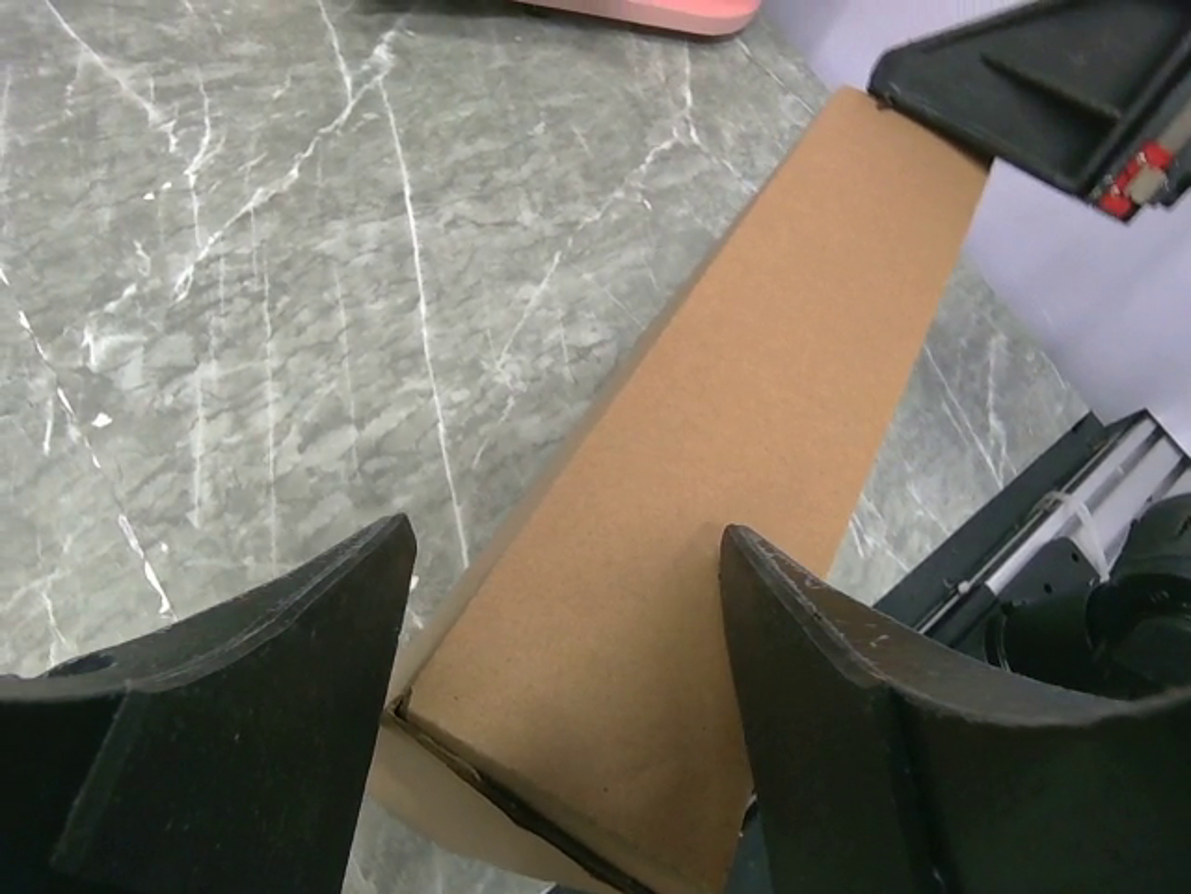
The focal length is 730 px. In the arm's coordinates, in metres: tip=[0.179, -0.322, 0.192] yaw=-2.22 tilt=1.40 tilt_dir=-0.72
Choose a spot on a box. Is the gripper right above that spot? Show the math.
Box: pixel (745, 427)
Where the gripper would land: (564, 538)
Offset right in the picture ≈ 0.042 m
Offset up in the picture ≈ 0.032 m
Picture right, in the arm's axes = (cos(yaw), sin(yaw)) = (cos(-2.22), sin(-2.22)) = (-0.605, -0.797)
Picture up, in the arm's axes = (-sin(yaw), cos(yaw)) = (0.797, -0.605)
Move = offset right * picture right + offset up * picture up = 0.042 * (-0.605, -0.797) + 0.032 * (0.797, -0.605) = (0.000, -0.053) m
Goal = tip + move = (0.179, -0.322) + (0.000, -0.053) = (0.179, -0.375) m
Distance to move = sqrt(0.000^2 + (-0.053)^2) = 0.053 m
Lined up (within 0.02 m)? 0.053 >= 0.02, so no
